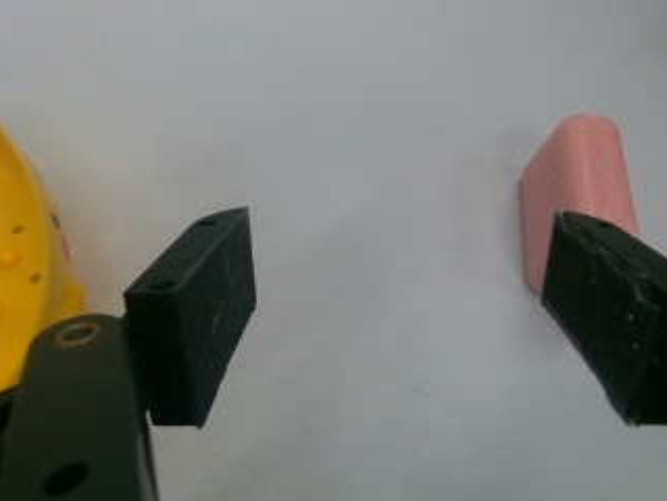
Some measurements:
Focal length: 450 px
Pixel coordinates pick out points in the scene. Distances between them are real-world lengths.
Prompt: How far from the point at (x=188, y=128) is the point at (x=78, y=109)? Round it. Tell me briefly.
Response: They're about 0.06 meters apart.

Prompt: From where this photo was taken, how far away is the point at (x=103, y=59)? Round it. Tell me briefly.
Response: About 0.26 meters.

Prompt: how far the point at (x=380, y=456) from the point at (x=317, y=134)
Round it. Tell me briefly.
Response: Approximately 0.16 meters.

